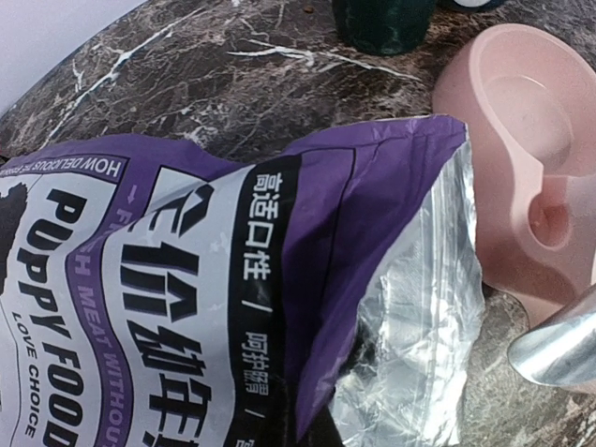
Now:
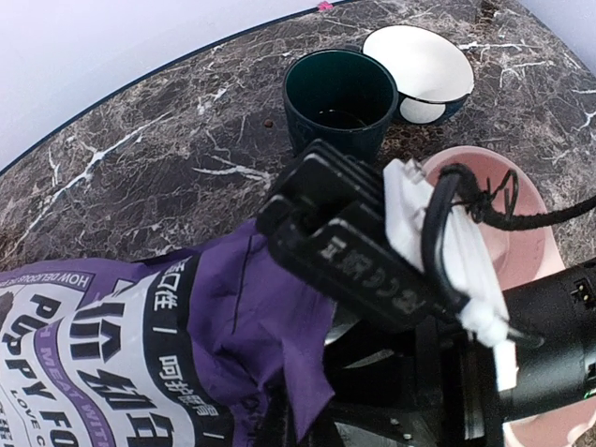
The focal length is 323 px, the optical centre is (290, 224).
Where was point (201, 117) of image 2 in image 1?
[235, 8]
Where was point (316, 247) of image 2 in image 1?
moved
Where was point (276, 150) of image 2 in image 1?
[319, 31]
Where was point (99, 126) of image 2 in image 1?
[127, 31]
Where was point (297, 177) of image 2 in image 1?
moved
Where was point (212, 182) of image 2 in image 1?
[249, 63]
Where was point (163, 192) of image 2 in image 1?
[195, 77]
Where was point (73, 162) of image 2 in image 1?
[98, 66]
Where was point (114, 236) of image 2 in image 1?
[139, 126]
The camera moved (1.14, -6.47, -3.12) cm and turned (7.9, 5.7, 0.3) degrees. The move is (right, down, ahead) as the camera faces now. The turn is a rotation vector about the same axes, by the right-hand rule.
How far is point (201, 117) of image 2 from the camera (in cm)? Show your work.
Same point in image 1: (235, 8)
Lens distortion: too large to triangulate
Estimated depth: about 32.9 cm
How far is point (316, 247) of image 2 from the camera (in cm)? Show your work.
Same point in image 1: it moved, so can't triangulate
Estimated depth: about 6.9 cm
